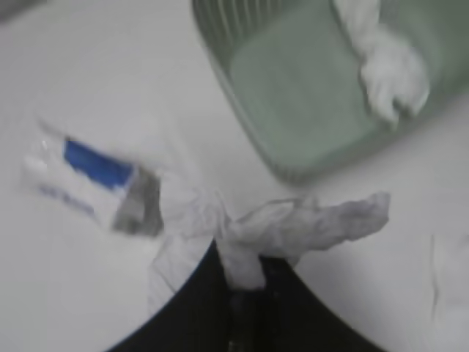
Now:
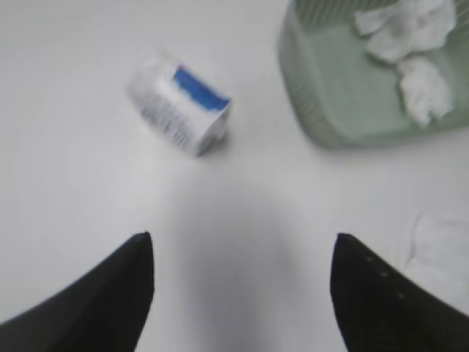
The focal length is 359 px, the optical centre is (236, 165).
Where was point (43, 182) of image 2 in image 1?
[10, 288]
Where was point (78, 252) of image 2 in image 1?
out of view
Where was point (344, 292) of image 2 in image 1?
on the gripper
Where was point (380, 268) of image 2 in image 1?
on the gripper
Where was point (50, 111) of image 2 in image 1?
[4, 209]
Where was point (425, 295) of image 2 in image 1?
on the gripper
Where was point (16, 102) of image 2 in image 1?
out of view
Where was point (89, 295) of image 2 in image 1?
on the gripper
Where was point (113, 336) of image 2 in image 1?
on the gripper
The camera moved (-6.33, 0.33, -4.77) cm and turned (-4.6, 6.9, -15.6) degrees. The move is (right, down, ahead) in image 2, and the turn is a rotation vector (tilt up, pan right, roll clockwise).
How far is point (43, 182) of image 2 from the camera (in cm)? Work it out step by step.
In image 1: (10, 288)
Lens distortion: small
Corrected for the turn = (10, 288) rotated by (4.6, -6.9, 15.6) degrees = (-74, 191)
Disparity in x = -74 − 43 = -117 px
Pixels from centre = -74 − 236 = -310 px
Depth = (focal length × move right − pixels from centre × move ahead) ÷ disparity = (359 × (-6.33) − (-310) × (-4.77)) ÷ (-117) = (-2272.47 − 1478.7) ÷ (-117) = -3751.17 ÷ (-117) = 32.1 cm
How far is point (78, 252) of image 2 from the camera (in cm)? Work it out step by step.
In image 1: out of view, so can't triangulate
Depth by eye ≈ 31.7 cm
